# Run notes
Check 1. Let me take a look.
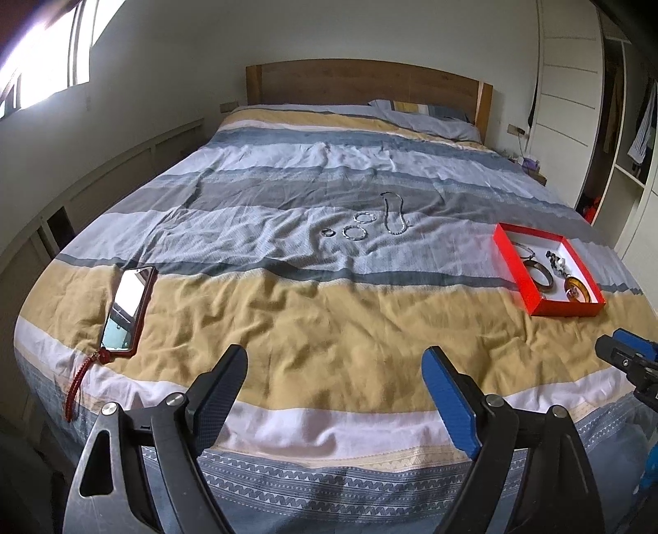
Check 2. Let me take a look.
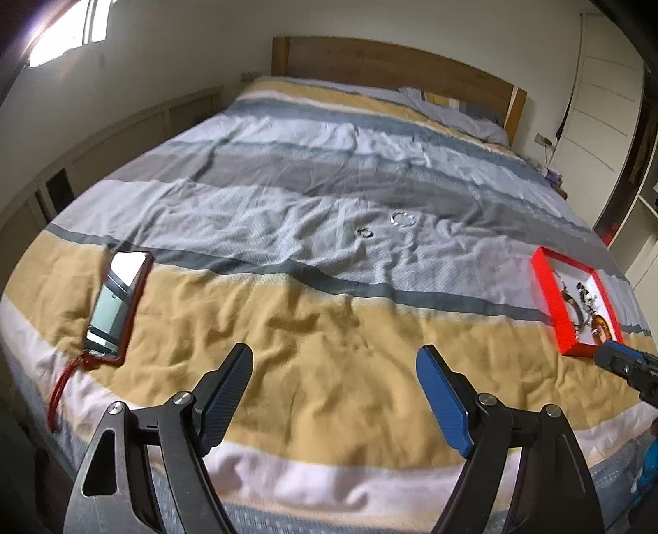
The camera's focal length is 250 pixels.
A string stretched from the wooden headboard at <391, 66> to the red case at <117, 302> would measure 1.880 m.
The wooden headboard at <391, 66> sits 1.217 m from the camera.
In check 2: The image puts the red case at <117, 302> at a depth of 0.231 m.
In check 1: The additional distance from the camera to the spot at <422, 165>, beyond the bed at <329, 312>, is 0.476 m.
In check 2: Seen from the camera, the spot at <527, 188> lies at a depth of 0.689 m.
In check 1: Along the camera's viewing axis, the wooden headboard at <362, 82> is 1.391 m out.
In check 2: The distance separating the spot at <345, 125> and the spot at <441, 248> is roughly 0.688 m.
